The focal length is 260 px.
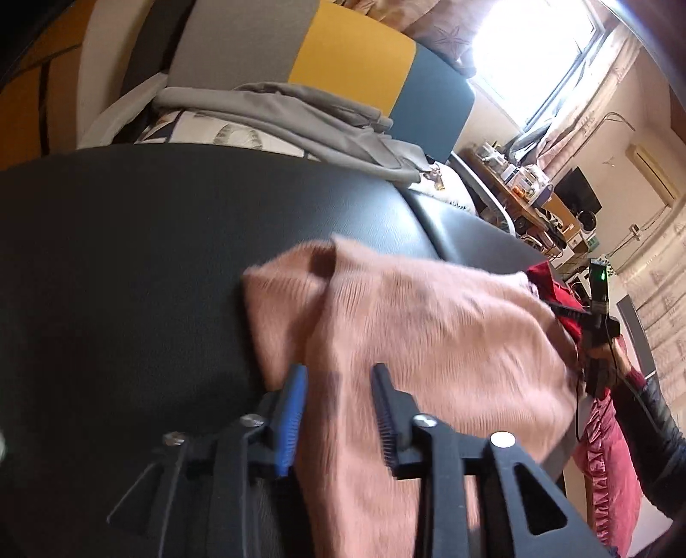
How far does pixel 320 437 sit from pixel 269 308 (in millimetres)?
92

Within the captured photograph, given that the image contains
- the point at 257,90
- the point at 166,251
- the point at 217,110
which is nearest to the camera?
the point at 166,251

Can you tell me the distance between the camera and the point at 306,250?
0.701ft

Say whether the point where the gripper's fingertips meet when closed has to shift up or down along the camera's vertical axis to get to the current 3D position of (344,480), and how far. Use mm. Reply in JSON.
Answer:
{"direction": "down", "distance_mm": 64}

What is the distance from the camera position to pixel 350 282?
0.189 metres

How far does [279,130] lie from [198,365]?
0.575 m

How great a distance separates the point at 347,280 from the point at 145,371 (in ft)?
0.503

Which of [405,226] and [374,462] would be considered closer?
[374,462]

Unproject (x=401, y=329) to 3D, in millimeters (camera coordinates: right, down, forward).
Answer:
(47, 22, 188)

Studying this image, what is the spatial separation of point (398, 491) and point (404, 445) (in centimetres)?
8.9

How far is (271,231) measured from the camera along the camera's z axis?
0.242 meters

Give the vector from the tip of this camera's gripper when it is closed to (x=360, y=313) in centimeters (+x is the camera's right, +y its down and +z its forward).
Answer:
(1.7, -2.6, 5.0)

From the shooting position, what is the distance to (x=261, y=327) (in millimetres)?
171

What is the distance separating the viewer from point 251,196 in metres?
0.259

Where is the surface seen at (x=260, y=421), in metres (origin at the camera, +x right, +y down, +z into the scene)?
(-0.026, 0.041, 0.080)

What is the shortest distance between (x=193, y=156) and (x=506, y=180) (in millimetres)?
1537

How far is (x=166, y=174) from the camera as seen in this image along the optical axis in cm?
22.6

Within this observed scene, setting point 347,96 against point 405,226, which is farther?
point 347,96

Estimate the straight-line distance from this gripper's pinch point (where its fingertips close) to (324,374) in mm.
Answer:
18

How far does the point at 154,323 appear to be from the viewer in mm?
150

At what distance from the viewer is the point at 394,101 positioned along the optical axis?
72.4 centimetres

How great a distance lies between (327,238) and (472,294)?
159mm

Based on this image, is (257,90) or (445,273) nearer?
(445,273)

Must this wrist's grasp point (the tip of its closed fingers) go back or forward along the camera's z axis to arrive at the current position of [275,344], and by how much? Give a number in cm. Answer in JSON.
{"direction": "forward", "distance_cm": 3.7}

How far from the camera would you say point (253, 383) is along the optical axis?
0.160 metres

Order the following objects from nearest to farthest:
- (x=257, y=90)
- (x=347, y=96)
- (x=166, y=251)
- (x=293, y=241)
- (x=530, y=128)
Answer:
(x=166, y=251) → (x=293, y=241) → (x=257, y=90) → (x=347, y=96) → (x=530, y=128)

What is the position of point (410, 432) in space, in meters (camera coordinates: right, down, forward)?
(0.025, 0.044, 0.077)
